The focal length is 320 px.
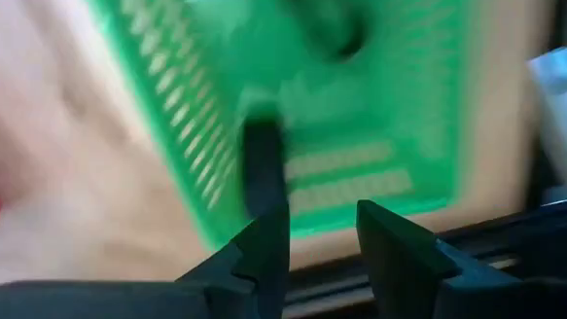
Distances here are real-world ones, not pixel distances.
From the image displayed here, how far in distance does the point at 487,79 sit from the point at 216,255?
17.5 centimetres

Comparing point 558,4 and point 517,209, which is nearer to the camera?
point 558,4

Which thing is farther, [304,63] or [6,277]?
[6,277]

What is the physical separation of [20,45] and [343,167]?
174 mm

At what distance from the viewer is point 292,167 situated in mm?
187

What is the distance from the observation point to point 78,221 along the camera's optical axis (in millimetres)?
202

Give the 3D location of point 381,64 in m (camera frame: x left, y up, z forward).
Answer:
(-0.050, 0.049, 0.160)

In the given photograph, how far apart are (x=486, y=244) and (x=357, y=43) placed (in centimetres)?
16.7

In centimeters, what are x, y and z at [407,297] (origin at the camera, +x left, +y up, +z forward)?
(-2.8, -3.0, 6.8)

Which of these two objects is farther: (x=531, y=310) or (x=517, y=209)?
(x=517, y=209)

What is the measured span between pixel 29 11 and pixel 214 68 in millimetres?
83

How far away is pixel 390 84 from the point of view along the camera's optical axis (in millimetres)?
165

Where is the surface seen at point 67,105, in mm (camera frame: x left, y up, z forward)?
(112, 28, 166)

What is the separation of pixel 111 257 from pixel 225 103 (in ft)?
0.458

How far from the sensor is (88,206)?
0.197m

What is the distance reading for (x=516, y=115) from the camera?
0.180 metres

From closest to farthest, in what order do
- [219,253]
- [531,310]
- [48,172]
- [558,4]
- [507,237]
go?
1. [531,310]
2. [219,253]
3. [558,4]
4. [48,172]
5. [507,237]

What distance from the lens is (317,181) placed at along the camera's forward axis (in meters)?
0.192

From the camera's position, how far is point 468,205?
211 mm

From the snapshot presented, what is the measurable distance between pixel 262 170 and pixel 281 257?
8.6 cm

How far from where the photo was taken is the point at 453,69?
16.2cm

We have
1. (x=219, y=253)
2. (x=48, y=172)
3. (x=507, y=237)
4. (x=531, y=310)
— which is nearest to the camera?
(x=531, y=310)

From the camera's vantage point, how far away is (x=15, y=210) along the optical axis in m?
0.195
